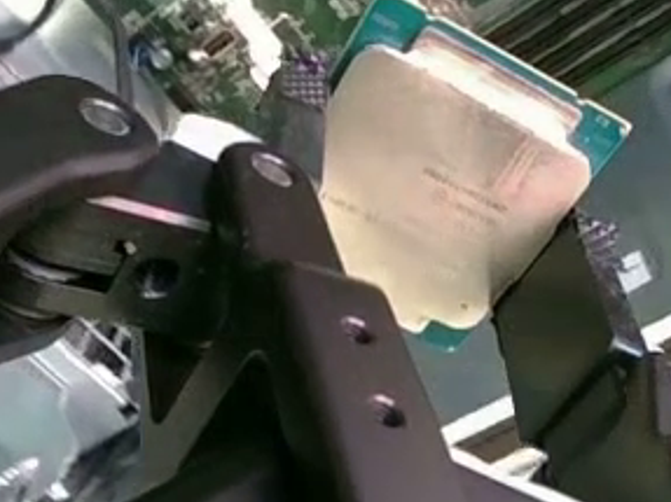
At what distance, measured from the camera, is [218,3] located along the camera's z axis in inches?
13.79

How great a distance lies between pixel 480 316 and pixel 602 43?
222mm

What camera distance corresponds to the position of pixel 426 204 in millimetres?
147

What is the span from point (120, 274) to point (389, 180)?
55 millimetres

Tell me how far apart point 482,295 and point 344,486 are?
9.1 centimetres

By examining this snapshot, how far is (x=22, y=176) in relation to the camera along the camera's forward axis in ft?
0.29

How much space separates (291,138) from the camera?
0.13m

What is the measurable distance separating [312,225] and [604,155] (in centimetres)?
6.0

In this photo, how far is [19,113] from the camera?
9.9 centimetres

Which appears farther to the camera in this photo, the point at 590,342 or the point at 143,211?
the point at 590,342

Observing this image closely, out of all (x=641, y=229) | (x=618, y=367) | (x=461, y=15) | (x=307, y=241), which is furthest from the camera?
(x=461, y=15)

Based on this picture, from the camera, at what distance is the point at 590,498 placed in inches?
4.34

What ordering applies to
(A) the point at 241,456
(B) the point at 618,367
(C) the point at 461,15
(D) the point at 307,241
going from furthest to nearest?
1. (C) the point at 461,15
2. (B) the point at 618,367
3. (D) the point at 307,241
4. (A) the point at 241,456

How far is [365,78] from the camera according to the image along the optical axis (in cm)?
13.6

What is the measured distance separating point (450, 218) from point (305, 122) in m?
0.03

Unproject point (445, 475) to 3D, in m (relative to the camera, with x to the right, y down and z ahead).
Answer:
(0.009, 0.018, 0.075)

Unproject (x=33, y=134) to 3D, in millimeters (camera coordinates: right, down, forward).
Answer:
(-31, -12, 97)

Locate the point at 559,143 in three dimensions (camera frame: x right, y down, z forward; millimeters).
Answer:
(34, -16, 141)

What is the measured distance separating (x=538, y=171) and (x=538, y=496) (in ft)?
0.21

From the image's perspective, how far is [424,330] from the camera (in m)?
0.16

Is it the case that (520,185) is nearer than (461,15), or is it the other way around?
(520,185)

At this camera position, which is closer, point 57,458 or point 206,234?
point 206,234

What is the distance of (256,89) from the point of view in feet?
1.21
